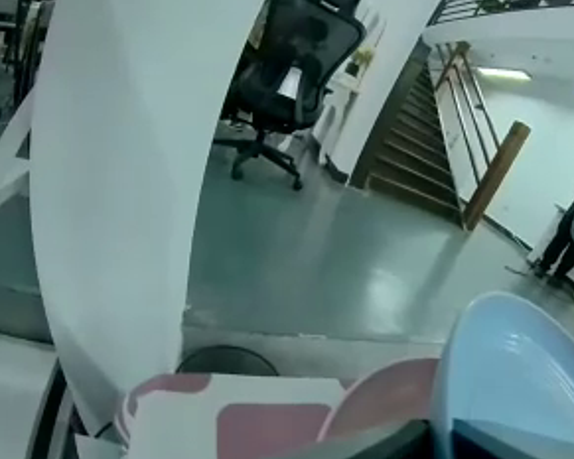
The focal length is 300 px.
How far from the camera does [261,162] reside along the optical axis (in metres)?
2.21

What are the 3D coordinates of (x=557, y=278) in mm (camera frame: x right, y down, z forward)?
(2721, 451, 2157)

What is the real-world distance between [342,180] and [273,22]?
1325 millimetres

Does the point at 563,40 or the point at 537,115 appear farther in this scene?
the point at 537,115

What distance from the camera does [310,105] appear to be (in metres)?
1.71

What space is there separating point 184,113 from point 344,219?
1.38 meters

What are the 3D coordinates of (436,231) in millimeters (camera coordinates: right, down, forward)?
(1176, -9, 2190)

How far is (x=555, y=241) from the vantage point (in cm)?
211.1

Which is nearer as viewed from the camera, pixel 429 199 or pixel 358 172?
pixel 358 172

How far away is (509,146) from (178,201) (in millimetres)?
3008

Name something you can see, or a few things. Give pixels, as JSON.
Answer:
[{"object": "pink plate", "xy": [381, 400]}]

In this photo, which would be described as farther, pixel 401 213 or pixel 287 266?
pixel 401 213

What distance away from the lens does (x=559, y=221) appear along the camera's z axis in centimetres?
219.8

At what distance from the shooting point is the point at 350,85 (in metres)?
2.56

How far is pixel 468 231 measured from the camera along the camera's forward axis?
8.686 ft

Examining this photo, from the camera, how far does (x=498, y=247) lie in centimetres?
250.5

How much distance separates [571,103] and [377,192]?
10.665 feet

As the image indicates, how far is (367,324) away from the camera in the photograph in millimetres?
940
